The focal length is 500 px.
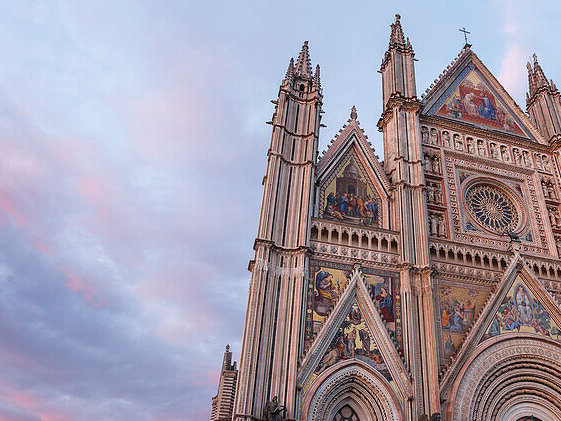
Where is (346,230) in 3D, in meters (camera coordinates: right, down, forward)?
(2.64, 0.78, 19.31)

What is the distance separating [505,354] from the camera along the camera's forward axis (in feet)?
58.2

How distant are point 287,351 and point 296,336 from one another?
558mm

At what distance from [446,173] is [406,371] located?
1019cm

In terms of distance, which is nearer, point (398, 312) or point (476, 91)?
point (398, 312)

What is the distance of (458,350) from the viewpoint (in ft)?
56.6

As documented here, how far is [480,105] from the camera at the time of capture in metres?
26.4

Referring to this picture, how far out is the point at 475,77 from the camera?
2765 cm

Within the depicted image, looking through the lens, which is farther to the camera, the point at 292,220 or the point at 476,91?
the point at 476,91

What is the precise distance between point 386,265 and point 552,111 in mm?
15828

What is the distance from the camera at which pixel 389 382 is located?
16192mm

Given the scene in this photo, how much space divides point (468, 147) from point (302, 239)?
11581 mm

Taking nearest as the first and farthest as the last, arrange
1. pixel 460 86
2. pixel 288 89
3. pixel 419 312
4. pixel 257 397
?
pixel 257 397 < pixel 419 312 < pixel 288 89 < pixel 460 86

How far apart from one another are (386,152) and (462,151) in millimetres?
4251

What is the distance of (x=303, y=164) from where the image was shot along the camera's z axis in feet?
66.4

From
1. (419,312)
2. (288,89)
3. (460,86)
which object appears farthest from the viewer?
(460,86)

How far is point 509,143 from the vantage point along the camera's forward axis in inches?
988

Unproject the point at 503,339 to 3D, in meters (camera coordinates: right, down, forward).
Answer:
(8.55, 4.96, 17.97)

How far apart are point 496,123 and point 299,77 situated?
37.1 ft

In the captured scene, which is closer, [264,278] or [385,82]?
[264,278]

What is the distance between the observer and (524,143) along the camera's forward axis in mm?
25163

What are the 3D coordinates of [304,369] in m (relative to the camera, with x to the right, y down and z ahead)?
(0.83, 5.01, 15.84)

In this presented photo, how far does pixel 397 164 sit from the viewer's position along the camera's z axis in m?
21.5
